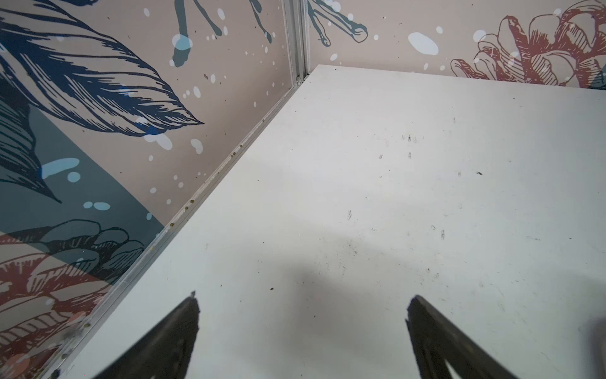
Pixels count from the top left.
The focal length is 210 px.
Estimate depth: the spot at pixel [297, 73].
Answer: 0.556 metres
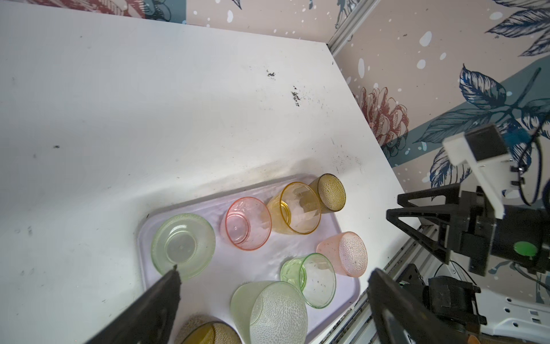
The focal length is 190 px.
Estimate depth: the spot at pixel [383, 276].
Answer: 0.086 metres
